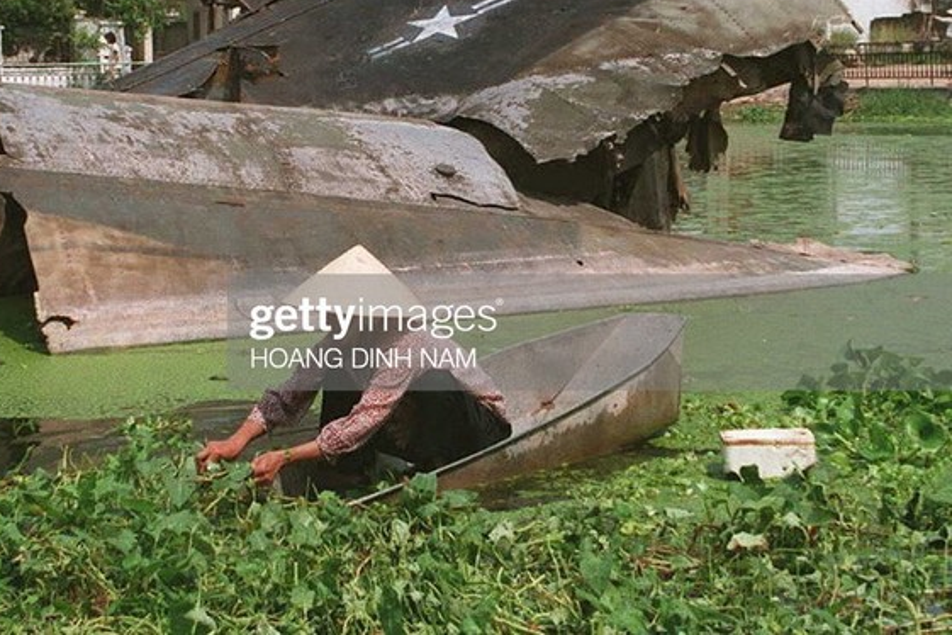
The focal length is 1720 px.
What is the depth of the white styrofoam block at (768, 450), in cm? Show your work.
Edge pixels: (722, 455), (817, 451)
Real size ≈ 36.1 cm
Size in pixels = √((817 − 722)² + (455 − 451)²) = 95 px
Distance = focal length × real size / size in pixels = 1720 × 36.1 / 95 = 653.6 cm
